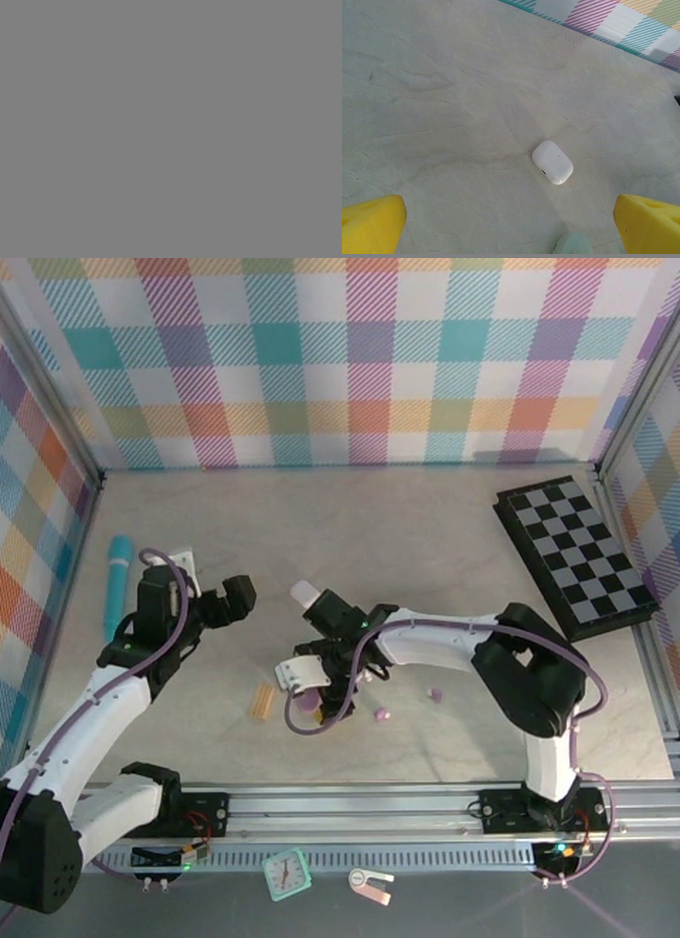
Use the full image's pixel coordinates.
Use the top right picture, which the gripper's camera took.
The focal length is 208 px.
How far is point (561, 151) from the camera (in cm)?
29.5
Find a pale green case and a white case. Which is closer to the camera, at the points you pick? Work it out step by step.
Pale green case: pixel (573, 245), depth: about 23.7 cm
White case: pixel (553, 162), depth: about 28.2 cm
Compare the depths: 23.7 < 28.2
Closer: pale green case
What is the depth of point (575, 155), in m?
0.328
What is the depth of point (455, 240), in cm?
21.8
